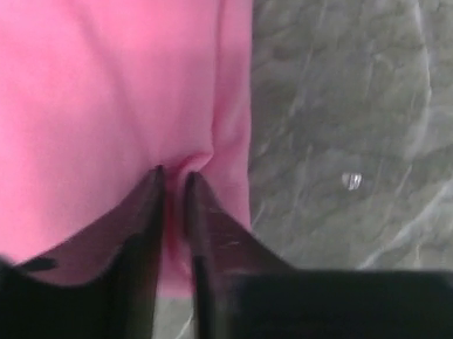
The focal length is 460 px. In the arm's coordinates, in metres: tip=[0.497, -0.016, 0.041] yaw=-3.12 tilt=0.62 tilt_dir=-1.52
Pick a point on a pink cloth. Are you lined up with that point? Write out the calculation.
Pink cloth: pixel (35, 6)
Going straight down, the gripper lands at: (176, 176)
Offset right in the image ≈ -0.046 m
Offset up in the image ≈ 0.055 m
Image right, in the arm's axes = (cos(yaw), sin(yaw)) = (cos(-3.12), sin(-3.12)) = (-1.000, -0.022)
Image up, in the arm's axes = (-sin(yaw), cos(yaw)) = (0.022, -1.000)
Move = offset right × image right + offset up × image up = -0.046 × (-1.000, -0.022) + 0.055 × (0.022, -1.000) = (0.047, -0.054) m
Goal = tip + move = (0.497, -0.016) + (0.047, -0.054) = (0.544, -0.070) m
Length of the move = √(0.047² + (-0.054)²) = 0.072 m
Lined up (within 0.02 m)? 0.072 ≥ 0.02, so no
